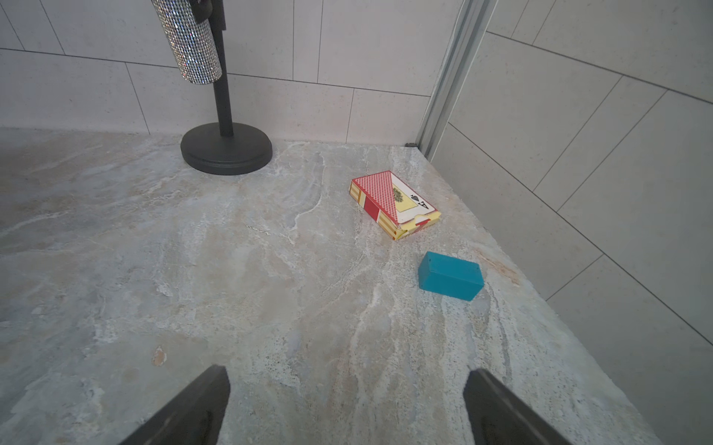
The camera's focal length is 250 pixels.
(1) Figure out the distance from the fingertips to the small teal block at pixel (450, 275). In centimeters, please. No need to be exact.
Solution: 17cm
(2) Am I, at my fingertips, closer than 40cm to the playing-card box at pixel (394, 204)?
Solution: Yes
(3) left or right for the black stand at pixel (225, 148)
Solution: Left
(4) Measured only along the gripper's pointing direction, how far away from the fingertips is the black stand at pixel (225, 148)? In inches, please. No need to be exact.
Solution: 11in
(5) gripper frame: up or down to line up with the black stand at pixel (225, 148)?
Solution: Up
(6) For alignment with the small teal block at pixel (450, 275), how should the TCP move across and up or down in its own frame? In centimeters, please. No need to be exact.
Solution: Right 9cm; down 5cm
